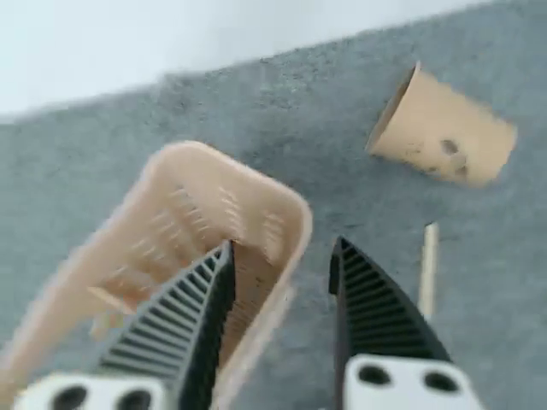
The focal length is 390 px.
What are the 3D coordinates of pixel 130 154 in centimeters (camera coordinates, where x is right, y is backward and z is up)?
(-12.9, -35.3, 4.6)

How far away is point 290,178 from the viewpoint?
13.30 inches

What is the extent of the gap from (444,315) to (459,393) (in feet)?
0.799

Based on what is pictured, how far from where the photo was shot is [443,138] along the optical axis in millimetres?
281

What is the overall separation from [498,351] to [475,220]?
10.0 cm

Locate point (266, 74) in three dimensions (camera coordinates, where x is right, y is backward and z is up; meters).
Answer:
(-0.006, -0.377, 0.126)

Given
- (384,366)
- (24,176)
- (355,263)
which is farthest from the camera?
(24,176)

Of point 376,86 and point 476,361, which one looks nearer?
point 476,361

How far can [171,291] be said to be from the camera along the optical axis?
106 mm

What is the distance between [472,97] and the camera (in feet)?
1.165

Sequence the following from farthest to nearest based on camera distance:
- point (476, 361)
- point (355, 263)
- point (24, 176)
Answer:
point (24, 176)
point (476, 361)
point (355, 263)

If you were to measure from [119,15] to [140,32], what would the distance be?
22 millimetres

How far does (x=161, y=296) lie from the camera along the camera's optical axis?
10.3 cm

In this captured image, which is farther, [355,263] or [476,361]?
[476,361]

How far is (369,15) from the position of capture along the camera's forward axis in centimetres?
36.6

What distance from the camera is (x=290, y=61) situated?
38.1cm

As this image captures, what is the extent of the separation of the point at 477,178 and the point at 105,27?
0.310m

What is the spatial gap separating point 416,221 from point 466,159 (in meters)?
0.063

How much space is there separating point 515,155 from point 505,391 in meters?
0.191

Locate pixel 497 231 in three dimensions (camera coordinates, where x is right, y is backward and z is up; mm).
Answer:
(182, -312, -22)

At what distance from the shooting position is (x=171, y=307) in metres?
0.101

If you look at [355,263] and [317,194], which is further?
[317,194]

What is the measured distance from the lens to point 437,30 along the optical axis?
1.261ft
